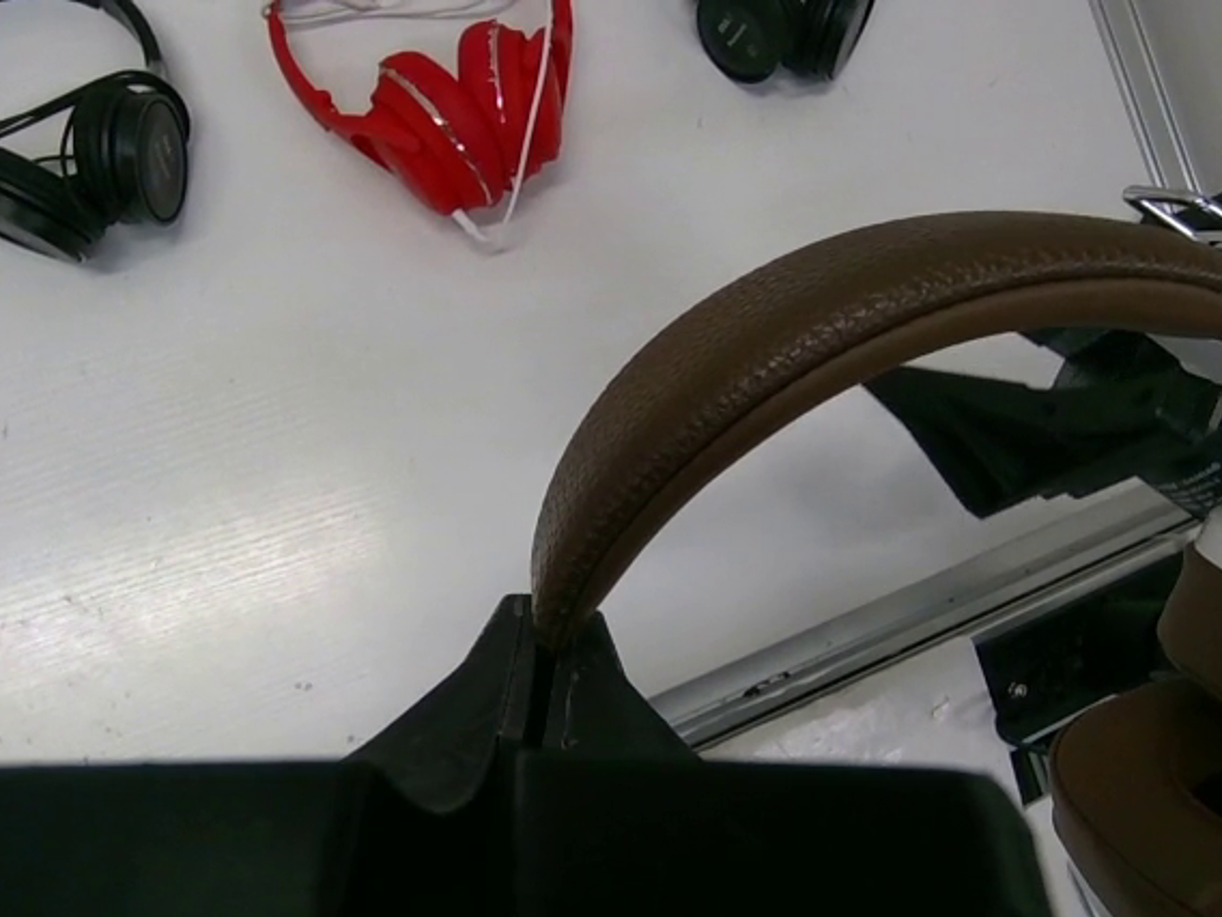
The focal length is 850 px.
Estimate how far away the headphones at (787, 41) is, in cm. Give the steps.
Actual size: about 10.1 cm
Edges: (702, 41), (857, 41)
Apparent size = 857 - 702 = 155 px
Distance = focal length * actual size / apparent size = 850 * 10.1 / 155 = 55.4 cm
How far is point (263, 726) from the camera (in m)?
0.47
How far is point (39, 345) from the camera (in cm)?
45.9
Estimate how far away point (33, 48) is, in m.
0.47
